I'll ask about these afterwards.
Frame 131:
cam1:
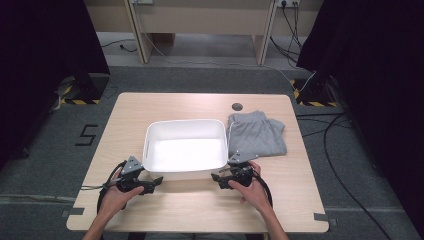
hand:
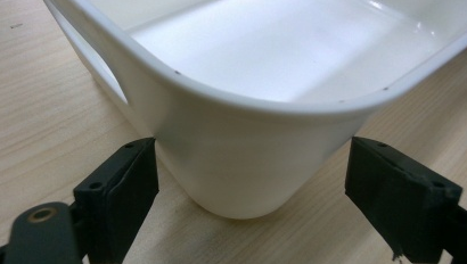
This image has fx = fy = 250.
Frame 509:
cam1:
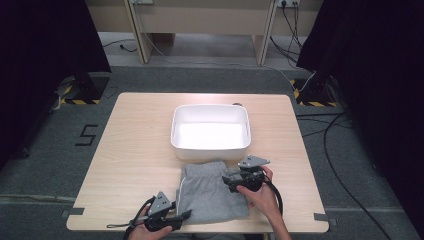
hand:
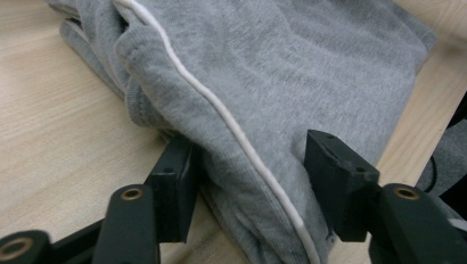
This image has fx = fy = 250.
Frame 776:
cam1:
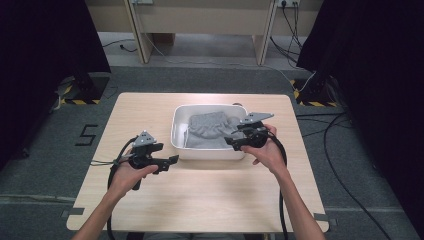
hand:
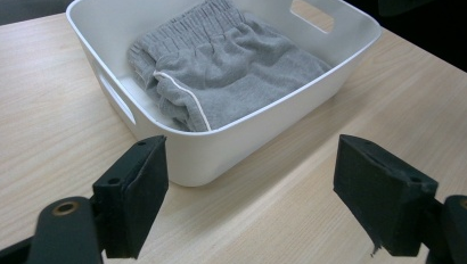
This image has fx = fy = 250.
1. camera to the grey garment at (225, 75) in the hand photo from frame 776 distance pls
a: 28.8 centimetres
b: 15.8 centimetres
a
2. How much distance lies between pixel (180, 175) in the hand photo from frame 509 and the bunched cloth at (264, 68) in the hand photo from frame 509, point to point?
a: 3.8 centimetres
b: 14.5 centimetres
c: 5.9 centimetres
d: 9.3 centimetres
d
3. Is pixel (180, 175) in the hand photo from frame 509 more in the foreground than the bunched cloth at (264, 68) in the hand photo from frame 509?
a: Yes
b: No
a
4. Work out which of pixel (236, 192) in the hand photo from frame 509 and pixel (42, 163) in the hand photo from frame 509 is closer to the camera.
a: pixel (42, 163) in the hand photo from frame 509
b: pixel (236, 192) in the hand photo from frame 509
b
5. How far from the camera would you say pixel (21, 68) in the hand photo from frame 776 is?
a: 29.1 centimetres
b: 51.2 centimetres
a
